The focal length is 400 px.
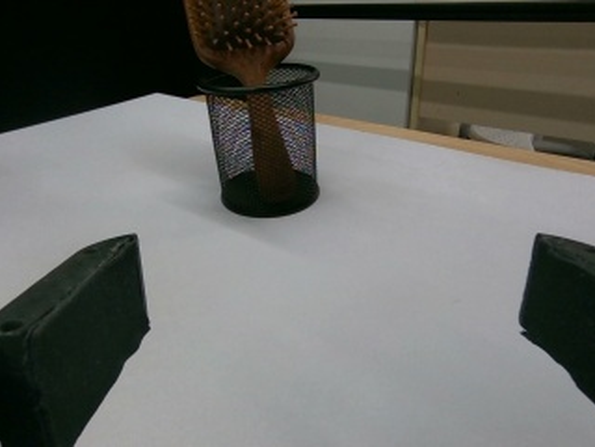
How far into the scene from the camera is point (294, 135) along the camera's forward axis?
0.972 ft

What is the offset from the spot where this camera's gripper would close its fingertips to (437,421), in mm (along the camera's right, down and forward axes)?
(49, 73, 53)

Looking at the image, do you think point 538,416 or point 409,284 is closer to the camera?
point 538,416

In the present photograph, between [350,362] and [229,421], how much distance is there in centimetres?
6.2

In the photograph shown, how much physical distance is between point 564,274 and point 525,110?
4.758 feet

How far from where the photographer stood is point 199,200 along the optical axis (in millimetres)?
347

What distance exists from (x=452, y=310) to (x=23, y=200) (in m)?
0.364

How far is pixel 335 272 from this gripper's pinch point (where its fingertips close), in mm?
144

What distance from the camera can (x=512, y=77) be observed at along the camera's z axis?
127.4 cm

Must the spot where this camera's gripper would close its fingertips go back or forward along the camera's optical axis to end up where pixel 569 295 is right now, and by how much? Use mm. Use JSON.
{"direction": "back", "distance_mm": 36}

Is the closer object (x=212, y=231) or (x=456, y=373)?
(x=456, y=373)

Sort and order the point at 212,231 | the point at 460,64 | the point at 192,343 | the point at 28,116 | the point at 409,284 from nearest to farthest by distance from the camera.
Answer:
1. the point at 192,343
2. the point at 409,284
3. the point at 212,231
4. the point at 28,116
5. the point at 460,64

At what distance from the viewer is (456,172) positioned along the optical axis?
37.5 centimetres

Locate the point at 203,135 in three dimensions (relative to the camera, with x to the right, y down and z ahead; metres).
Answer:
(-0.116, -0.109, 0.497)

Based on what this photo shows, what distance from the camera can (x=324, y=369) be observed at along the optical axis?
19.0 cm

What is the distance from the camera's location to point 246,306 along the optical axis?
9.04 inches

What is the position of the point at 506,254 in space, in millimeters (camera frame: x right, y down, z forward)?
(137, 20, 264)

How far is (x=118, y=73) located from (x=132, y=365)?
1.068 meters

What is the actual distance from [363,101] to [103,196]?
1.380 metres

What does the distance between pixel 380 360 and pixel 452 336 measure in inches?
1.65

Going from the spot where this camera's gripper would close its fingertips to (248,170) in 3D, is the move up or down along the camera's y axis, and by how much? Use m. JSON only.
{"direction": "up", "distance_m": 0.048}

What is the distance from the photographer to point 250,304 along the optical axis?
0.231 metres

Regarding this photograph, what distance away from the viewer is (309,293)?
0.237 m

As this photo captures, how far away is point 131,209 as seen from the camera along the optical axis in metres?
0.335

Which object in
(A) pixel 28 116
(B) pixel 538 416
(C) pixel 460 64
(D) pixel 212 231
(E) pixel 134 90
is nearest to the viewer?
(B) pixel 538 416

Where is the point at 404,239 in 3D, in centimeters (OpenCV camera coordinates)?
(7.5, 1.1, 28.3)
